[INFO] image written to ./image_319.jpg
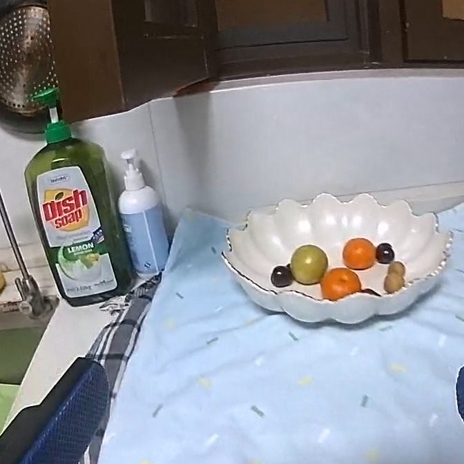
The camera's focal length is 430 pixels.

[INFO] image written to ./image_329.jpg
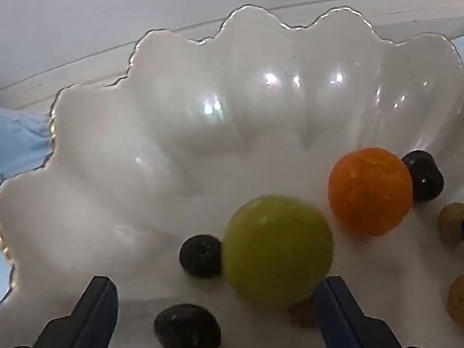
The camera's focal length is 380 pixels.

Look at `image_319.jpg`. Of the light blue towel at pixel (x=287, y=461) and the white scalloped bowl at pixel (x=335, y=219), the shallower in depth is the light blue towel.
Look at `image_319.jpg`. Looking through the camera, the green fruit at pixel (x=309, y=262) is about 523 mm away.
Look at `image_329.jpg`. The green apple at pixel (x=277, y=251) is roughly 46 mm across.
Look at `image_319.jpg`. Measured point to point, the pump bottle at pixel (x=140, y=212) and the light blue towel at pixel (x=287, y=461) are 379 mm apart.
